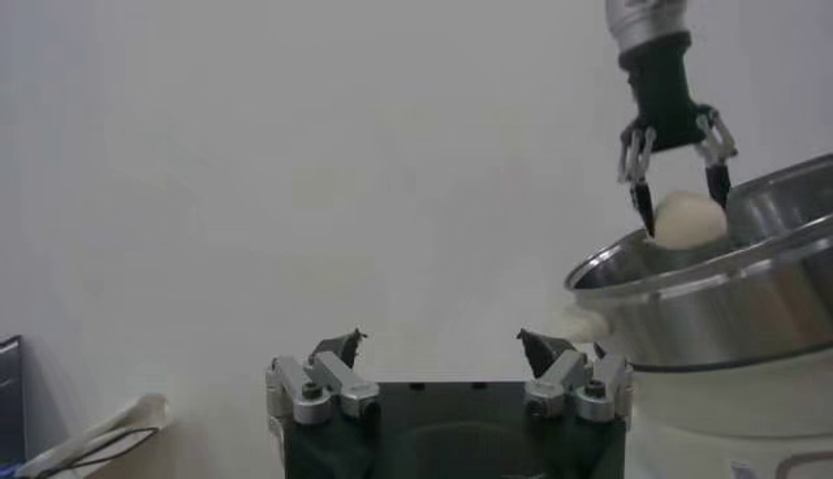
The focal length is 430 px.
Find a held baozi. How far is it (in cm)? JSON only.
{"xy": [689, 219], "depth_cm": 41.3}
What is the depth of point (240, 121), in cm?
69.0
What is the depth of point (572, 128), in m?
0.701
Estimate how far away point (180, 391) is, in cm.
70.8
